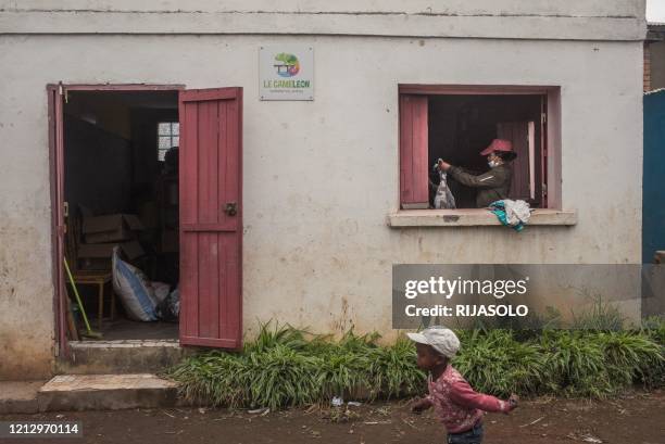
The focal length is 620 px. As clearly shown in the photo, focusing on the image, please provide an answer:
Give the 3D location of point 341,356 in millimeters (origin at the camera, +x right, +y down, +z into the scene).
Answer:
(82, 1192, 5512)

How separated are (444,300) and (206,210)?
2409mm

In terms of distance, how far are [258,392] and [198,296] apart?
106 centimetres

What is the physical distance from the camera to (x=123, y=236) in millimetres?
7707

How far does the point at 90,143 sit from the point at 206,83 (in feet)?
9.81

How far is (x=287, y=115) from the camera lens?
579cm

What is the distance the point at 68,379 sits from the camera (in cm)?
558

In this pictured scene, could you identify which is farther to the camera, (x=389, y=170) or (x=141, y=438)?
(x=389, y=170)

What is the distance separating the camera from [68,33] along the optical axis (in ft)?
18.5

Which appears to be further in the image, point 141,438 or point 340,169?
point 340,169

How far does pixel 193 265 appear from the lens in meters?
5.68

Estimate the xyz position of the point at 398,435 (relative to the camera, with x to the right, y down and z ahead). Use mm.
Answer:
(513, 1669, 4855)

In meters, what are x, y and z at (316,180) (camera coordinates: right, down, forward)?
(-0.15, -0.39, 5.83)

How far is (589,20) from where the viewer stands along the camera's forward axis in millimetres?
5957

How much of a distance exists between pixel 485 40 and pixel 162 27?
3009mm

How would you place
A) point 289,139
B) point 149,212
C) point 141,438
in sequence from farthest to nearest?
point 149,212
point 289,139
point 141,438

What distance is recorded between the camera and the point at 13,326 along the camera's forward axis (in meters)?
5.68

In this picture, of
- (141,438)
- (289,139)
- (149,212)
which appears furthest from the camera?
(149,212)

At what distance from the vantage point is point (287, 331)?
229 inches

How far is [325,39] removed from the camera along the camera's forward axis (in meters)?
5.80

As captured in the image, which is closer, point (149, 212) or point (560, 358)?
point (560, 358)

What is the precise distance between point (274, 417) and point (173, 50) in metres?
3.38

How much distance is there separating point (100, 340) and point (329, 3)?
3886 mm
